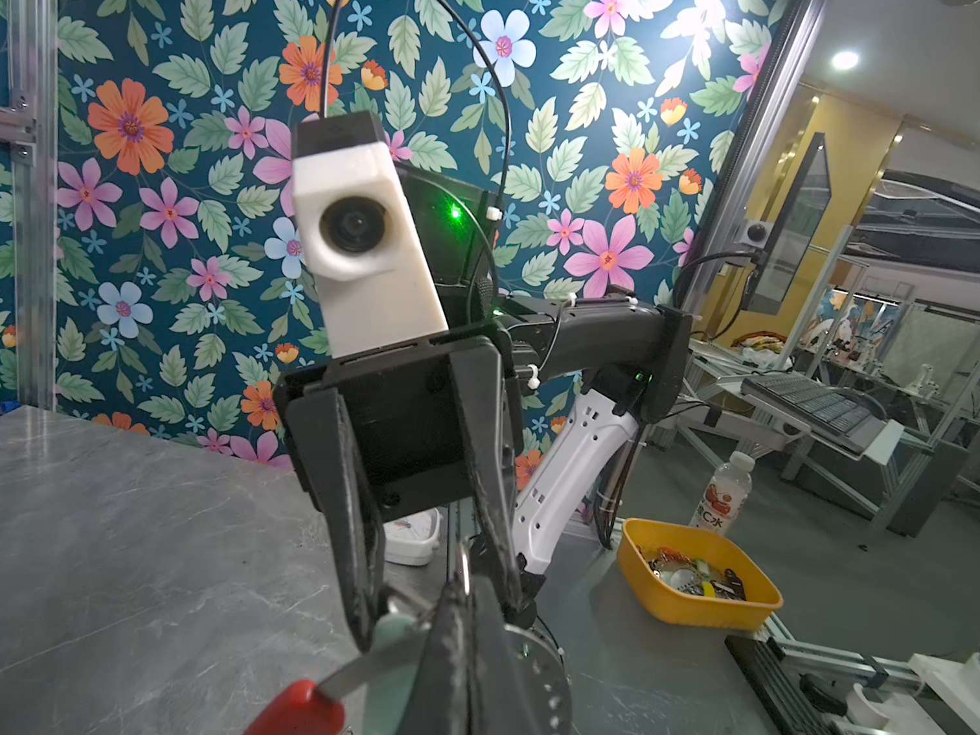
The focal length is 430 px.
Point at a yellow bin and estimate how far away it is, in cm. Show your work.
Pixel: (679, 608)
Endpoints: (619, 565), (778, 591)
Span in the image = √((778 − 619)² + (591 − 565)²) = 161 px
True span ≈ 25.7 cm
Depth = focal length × true span ÷ span in the image = 430 × 25.7 ÷ 161 = 68.6 cm
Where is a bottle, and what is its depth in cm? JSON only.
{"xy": [726, 492], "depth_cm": 83.8}
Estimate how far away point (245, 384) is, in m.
0.77
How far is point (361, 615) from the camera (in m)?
0.12
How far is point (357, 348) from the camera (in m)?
0.18
